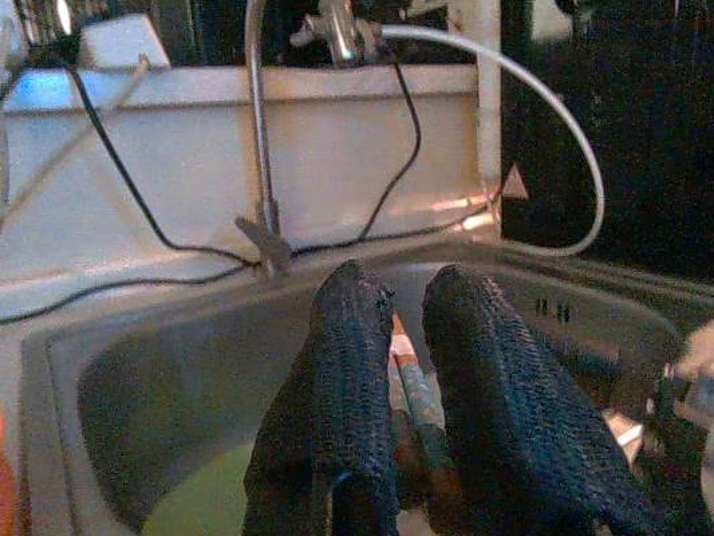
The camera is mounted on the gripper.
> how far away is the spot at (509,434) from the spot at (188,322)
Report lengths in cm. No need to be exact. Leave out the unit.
51
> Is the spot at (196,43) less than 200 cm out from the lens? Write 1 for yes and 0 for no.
1
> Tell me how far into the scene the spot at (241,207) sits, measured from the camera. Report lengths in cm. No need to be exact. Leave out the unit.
64
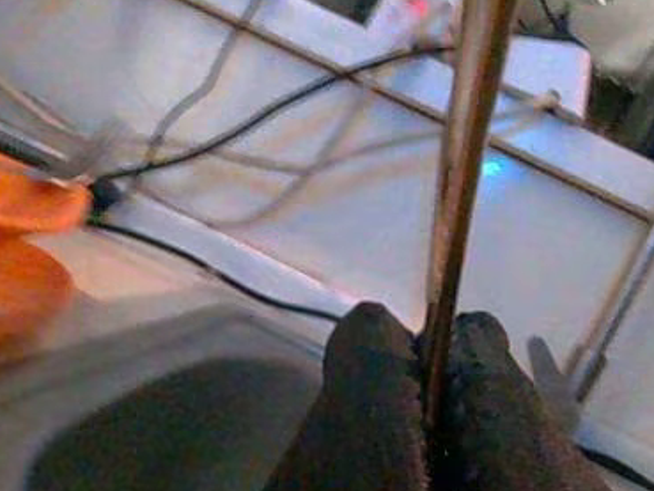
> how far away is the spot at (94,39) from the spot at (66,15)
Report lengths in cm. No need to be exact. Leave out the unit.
3
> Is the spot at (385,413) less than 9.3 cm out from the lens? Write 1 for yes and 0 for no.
1
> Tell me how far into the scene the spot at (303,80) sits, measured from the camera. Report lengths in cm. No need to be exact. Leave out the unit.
58
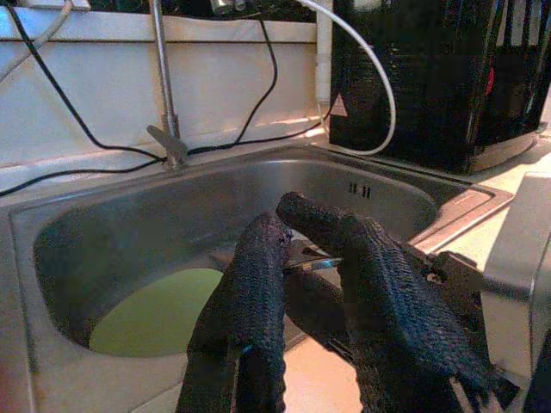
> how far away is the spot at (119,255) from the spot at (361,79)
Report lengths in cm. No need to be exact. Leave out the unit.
49
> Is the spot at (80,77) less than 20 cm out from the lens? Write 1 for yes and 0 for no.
0
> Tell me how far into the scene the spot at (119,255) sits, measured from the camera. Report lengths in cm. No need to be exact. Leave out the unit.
51
